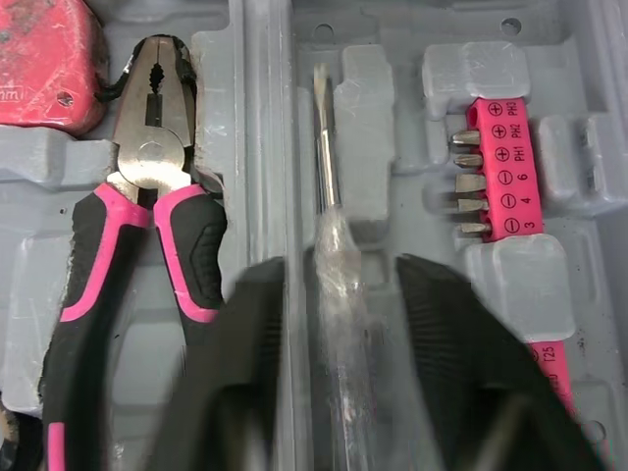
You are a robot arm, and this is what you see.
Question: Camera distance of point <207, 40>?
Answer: 135mm

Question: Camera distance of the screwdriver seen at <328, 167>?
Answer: 127mm

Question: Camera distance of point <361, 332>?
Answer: 120mm

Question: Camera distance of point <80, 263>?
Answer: 121mm

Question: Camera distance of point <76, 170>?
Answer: 134mm

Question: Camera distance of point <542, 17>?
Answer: 140mm

